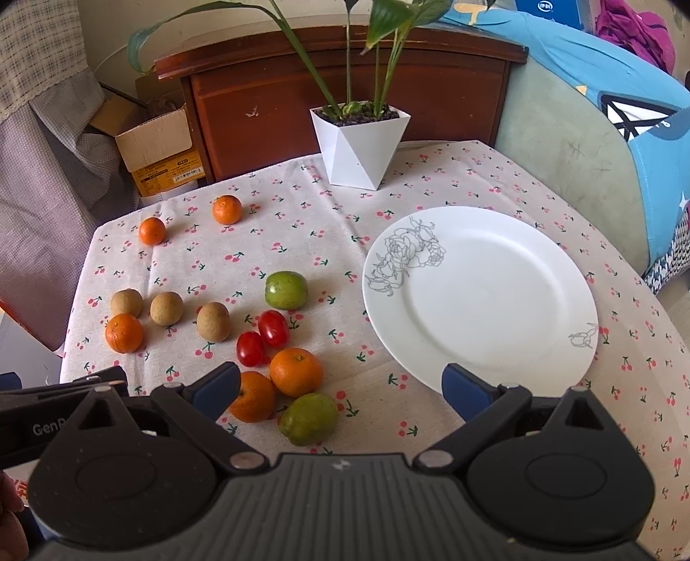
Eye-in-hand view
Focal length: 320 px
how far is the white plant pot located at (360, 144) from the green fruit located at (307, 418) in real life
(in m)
About 0.259 meters apart.
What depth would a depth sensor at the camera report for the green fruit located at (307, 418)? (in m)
Somewhere near 0.169 meters.
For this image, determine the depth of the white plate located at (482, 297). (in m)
About 0.243 meters.
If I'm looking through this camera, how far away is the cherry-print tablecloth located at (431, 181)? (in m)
0.367 meters from the camera.
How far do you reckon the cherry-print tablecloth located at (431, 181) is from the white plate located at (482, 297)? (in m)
Looks like 0.186 meters.
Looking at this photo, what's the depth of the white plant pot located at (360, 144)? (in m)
The depth is 0.303 meters.
